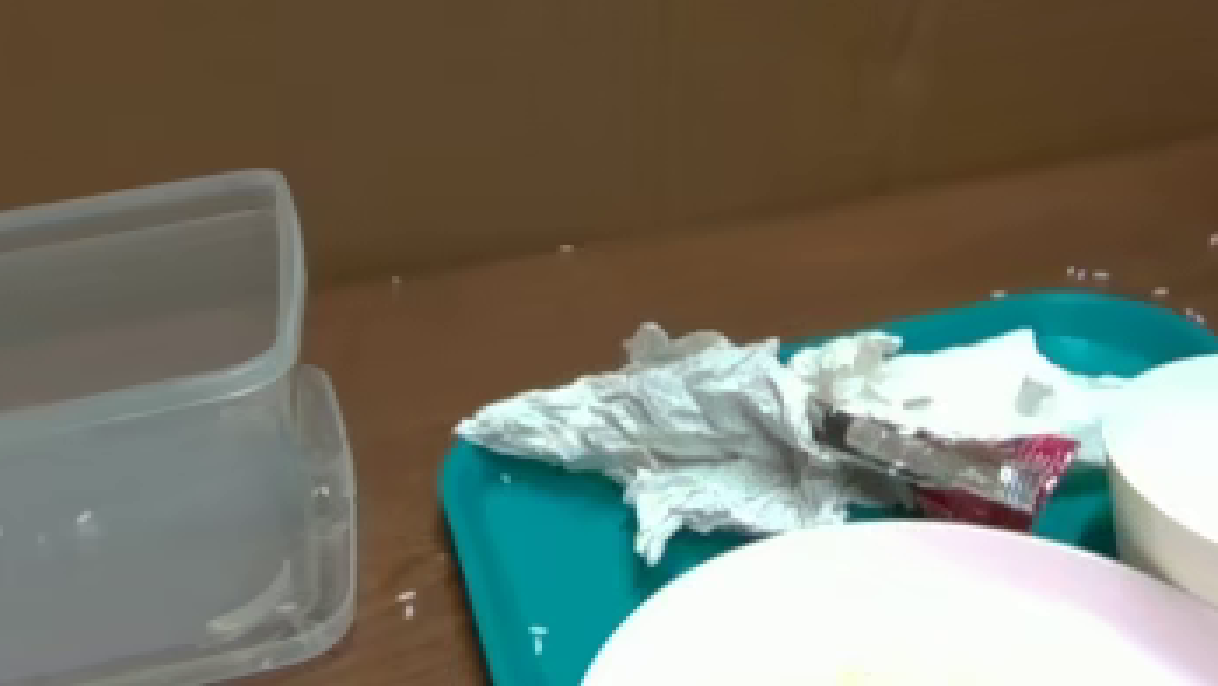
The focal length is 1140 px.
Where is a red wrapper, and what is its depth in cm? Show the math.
Position in the image: (971, 481)
Opposite edges: (850, 459), (1055, 484)
Span in the image = sqrt((1055 - 850)^2 + (484 - 459)^2) = 207 px
Actual span: about 6.1 cm
Distance = focal length * actual span / span in the image = 1140 * 6.1 / 207 = 33.6 cm
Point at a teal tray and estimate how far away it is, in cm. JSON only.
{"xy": [558, 575], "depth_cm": 37.7}
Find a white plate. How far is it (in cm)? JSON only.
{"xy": [876, 593], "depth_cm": 33.0}
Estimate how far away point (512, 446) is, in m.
0.420
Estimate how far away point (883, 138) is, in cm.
63.0
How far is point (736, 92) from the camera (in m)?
0.602
